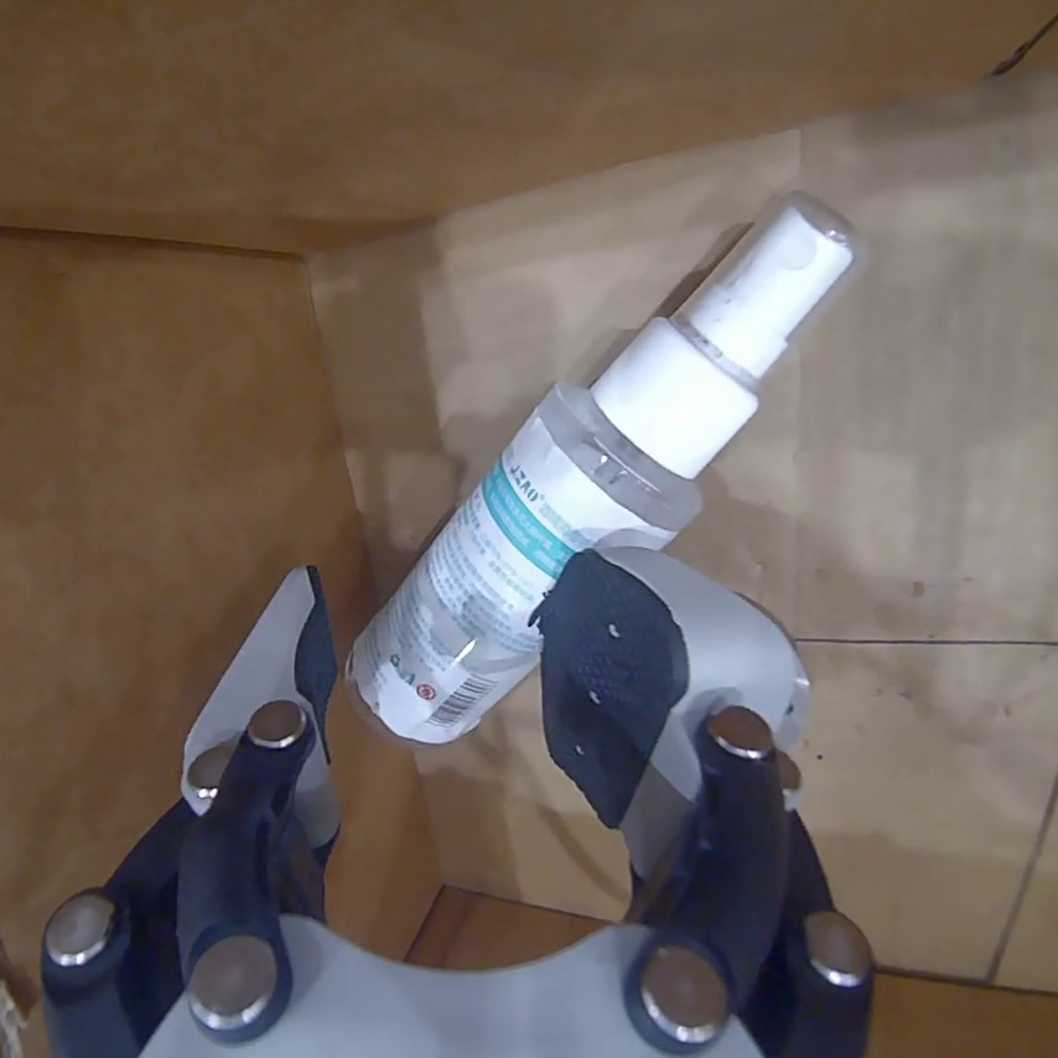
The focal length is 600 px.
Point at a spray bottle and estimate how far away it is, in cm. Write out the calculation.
Position in the image: (607, 463)
Edges: (535, 410), (682, 528)
Size in the image = sqrt((682 - 535)^2 + (528 - 410)^2) = 189 px
Actual size ≈ 3.7 cm
Depth = focal length * actual size / size in the image = 600 * 3.7 / 189 = 11.7 cm
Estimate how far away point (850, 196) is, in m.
0.106
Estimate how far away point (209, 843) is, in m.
0.073
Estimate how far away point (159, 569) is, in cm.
11.4
